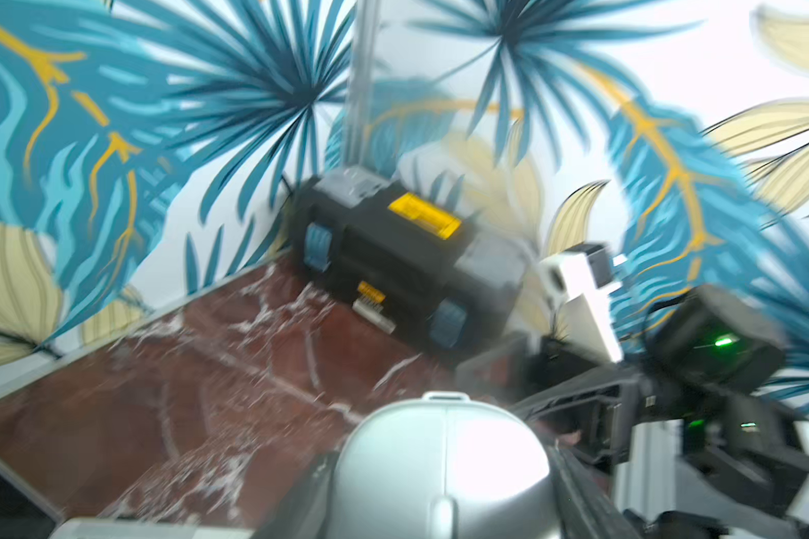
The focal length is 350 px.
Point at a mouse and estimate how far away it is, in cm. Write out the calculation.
Position in the image: (442, 504)
Edge pixels: (331, 484), (552, 484)
Size in pixels = 552 - 331 = 221 px
Real size: about 5.4 cm
Depth = focal length * real size / size in pixels = 350 * 5.4 / 221 = 8.6 cm
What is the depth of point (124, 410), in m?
0.430
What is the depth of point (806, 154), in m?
0.430
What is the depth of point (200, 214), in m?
0.554
